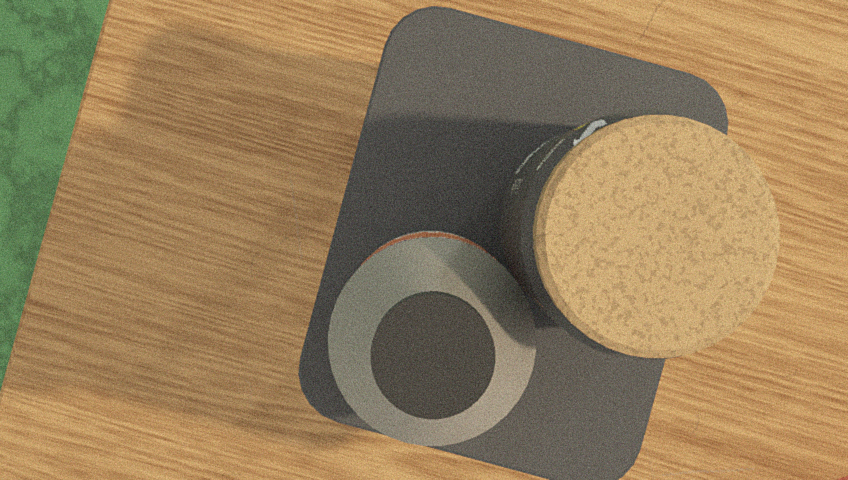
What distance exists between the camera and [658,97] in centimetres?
50.5

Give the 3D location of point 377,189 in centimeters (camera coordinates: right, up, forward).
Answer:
(-1.5, 1.6, 50.6)

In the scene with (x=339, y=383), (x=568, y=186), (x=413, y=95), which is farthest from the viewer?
(x=413, y=95)

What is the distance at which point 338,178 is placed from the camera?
725mm

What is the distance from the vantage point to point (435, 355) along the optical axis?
0.384 metres

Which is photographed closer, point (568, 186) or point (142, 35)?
point (568, 186)

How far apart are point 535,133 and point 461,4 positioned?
22.9 centimetres

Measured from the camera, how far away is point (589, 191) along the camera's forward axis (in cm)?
37.2

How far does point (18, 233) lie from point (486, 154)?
1063mm

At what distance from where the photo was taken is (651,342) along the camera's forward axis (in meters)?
0.373

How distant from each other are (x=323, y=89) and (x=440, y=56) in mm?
225

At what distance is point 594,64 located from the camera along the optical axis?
505mm

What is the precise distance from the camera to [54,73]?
1487 mm

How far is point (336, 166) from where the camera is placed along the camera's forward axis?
0.725 m

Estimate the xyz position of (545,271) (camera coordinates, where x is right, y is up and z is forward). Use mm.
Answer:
(28, -7, 373)

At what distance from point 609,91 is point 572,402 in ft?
0.324

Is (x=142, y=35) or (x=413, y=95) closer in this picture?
(x=413, y=95)
